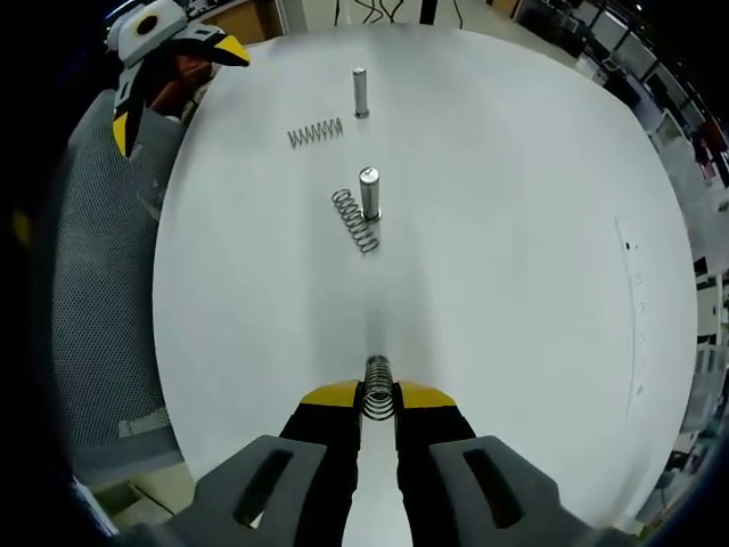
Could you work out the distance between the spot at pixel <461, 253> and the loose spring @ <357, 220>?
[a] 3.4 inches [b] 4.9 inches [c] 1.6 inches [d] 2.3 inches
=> a
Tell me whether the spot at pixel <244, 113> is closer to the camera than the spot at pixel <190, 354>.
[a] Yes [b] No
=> b
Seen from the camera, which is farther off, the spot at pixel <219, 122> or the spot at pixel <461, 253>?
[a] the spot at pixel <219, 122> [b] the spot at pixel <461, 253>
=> a
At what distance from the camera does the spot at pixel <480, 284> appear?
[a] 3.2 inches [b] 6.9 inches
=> b
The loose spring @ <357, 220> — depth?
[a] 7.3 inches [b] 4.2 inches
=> a
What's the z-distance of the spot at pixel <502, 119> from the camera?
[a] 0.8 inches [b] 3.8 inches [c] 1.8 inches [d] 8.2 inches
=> d
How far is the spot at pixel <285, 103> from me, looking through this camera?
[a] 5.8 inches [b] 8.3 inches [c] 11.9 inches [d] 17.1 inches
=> b
